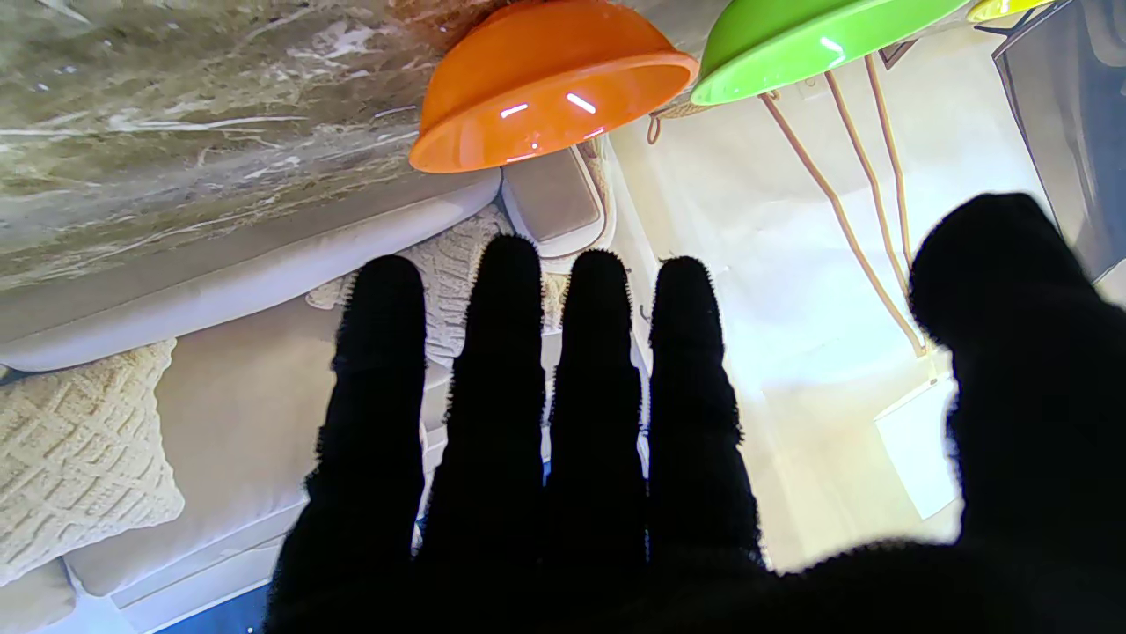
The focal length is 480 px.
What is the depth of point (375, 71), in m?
0.233
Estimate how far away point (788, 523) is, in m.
0.590
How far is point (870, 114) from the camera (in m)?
0.690
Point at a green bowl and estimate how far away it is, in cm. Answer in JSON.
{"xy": [779, 40], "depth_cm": 22.1}
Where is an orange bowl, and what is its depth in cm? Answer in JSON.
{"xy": [565, 69], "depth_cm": 17.9}
